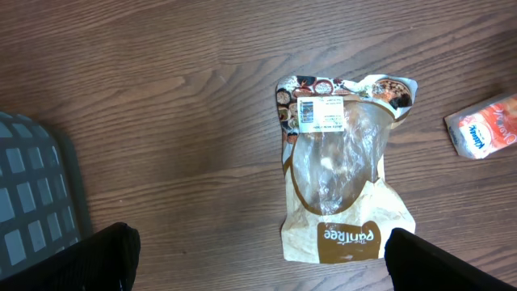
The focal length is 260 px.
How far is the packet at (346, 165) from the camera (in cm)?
29.6
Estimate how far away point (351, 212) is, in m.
0.282
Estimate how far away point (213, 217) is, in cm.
33.1
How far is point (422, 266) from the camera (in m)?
0.075
